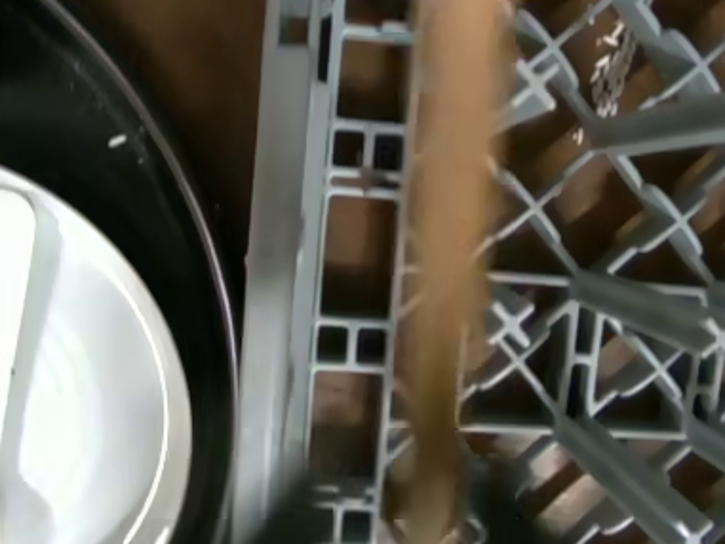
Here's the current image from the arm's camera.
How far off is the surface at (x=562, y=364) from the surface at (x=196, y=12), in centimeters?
18.3

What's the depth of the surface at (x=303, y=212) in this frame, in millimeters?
128

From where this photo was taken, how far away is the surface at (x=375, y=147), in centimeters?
21.2

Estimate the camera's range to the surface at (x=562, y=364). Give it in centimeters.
22.6

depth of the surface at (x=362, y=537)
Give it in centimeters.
22.9

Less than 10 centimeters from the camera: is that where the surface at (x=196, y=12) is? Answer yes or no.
no

